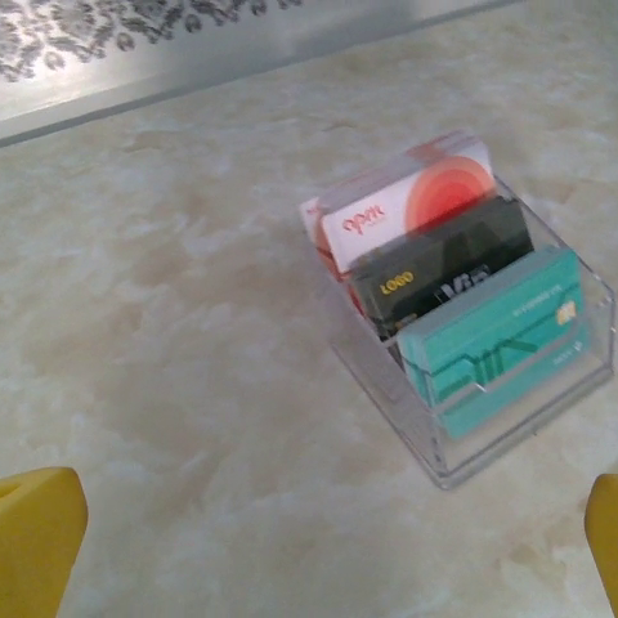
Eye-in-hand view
1. Which way should you move, and how far in each direction, so you point directly at the red-white card at pixel (406, 213)?
Right 3.2 cm / up 1.2 cm
2. Should the TCP slide left or right to align with the black card at pixel (442, 273)?
Right
3. Please report the distance between the fingertips and the teal card at pixel (506, 337).
Approx. 14.3 cm
